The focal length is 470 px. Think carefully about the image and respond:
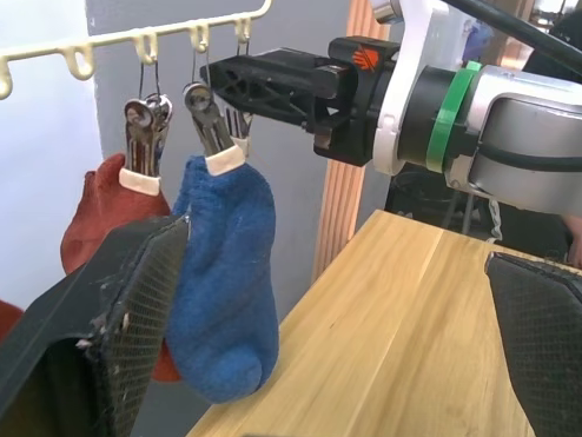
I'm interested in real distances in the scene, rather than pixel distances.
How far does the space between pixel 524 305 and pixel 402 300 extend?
14.94 inches

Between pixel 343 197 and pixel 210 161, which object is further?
pixel 343 197

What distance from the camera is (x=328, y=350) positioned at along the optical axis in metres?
0.392

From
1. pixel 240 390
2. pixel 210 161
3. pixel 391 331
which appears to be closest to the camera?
pixel 210 161

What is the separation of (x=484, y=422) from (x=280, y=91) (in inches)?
11.44

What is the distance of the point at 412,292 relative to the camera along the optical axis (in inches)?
18.55

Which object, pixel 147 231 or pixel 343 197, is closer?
pixel 147 231

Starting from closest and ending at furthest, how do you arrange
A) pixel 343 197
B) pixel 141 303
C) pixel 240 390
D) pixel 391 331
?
pixel 141 303 → pixel 240 390 → pixel 391 331 → pixel 343 197

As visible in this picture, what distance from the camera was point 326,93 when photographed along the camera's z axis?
207 millimetres

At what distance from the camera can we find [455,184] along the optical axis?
0.210 m

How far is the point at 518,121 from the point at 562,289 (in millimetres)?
129

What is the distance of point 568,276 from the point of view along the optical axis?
82 millimetres

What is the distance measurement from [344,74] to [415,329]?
290 mm

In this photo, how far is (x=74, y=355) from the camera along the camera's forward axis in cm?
6.1

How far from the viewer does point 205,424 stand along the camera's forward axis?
0.320 m

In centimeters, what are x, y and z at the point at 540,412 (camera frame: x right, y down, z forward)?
(4.5, 3.5, 8.1)

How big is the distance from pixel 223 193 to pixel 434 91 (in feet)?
0.388

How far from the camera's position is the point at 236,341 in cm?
30.3

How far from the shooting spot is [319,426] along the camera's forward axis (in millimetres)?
329

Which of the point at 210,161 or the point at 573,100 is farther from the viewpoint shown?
the point at 210,161

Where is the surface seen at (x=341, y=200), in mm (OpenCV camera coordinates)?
(55, -20, 523)

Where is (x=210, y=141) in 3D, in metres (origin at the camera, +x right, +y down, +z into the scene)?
(-0.042, -0.039, 0.241)

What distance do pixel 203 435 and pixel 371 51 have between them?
263 mm
